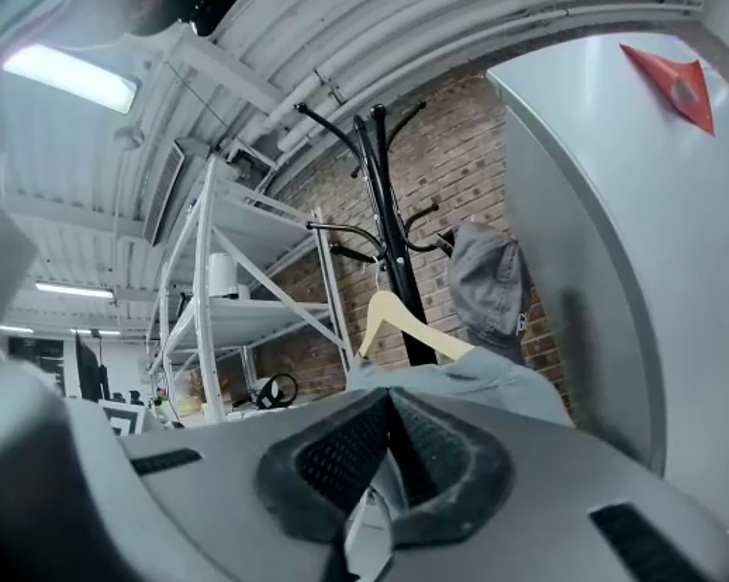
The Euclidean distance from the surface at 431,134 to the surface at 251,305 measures 1130 millimeters.
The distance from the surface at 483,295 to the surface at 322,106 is 1357 millimeters.
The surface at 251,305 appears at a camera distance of 714 millimeters.
